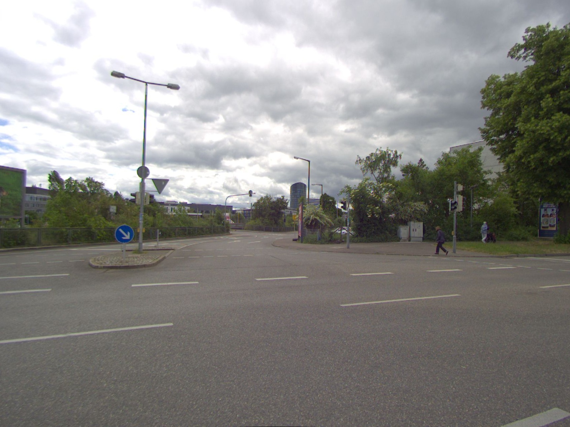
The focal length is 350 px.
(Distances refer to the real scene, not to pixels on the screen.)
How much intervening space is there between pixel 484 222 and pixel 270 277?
27.2 meters

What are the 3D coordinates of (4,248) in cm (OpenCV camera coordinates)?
(-1515, 182, 1862)

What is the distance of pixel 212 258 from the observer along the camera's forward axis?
13990 mm

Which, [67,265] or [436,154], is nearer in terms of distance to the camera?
[67,265]

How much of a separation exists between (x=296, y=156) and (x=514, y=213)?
2495 cm

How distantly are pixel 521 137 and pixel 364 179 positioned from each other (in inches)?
398

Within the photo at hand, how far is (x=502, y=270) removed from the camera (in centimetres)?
1176

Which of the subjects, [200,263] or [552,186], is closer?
[200,263]

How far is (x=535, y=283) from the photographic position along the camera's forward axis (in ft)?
29.5

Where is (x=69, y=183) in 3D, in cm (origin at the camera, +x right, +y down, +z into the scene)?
(-1646, -221, 2648)

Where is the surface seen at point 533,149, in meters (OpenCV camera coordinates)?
(17.24, -4.28, 24.72)

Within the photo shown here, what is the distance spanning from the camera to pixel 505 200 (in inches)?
1213

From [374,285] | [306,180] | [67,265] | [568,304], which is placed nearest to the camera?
[568,304]

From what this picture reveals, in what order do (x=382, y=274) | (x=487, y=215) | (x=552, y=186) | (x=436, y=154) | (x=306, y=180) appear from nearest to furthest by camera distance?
(x=382, y=274), (x=552, y=186), (x=487, y=215), (x=436, y=154), (x=306, y=180)

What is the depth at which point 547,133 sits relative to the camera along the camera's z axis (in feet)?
70.6

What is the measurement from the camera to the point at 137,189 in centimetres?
1719

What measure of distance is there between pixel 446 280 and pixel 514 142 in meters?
18.8

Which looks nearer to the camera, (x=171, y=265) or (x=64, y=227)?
(x=171, y=265)

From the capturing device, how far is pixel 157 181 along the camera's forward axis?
1725 cm

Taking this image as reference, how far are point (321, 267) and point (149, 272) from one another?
5.36 metres

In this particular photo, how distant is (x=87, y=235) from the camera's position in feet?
83.6

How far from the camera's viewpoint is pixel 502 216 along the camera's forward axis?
3145 centimetres

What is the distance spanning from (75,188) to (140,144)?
513 inches
